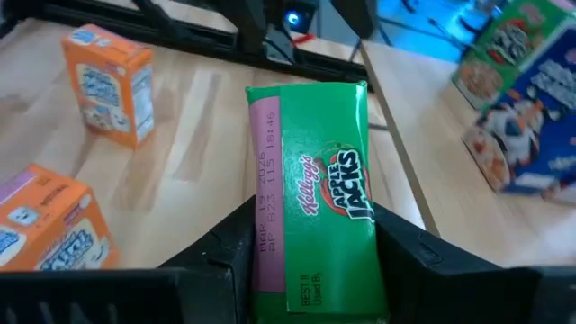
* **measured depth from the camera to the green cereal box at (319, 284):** 73 mm
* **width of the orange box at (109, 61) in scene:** 82 mm
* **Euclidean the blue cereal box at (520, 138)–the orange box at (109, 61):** 382 mm
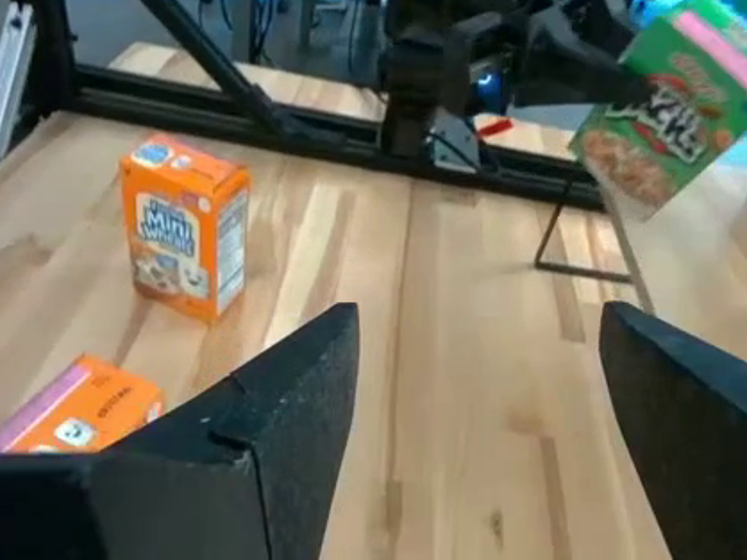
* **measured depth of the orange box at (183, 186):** 369 mm
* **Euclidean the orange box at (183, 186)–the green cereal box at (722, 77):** 327 mm
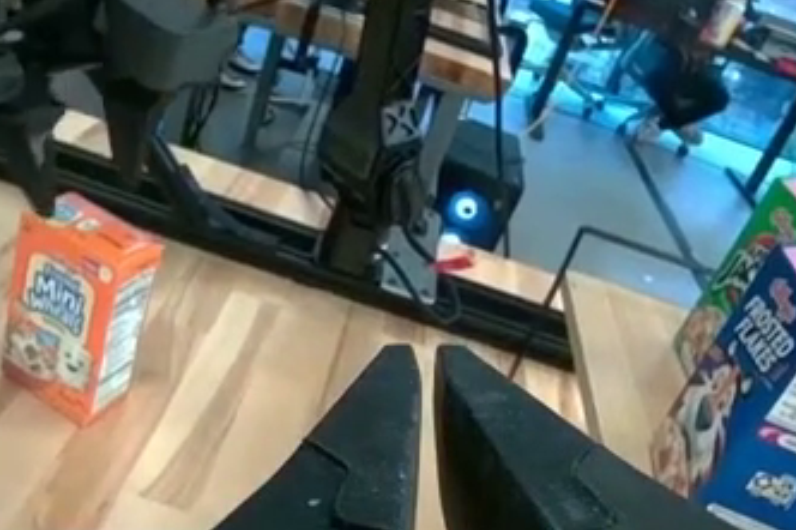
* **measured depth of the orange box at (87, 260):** 439 mm
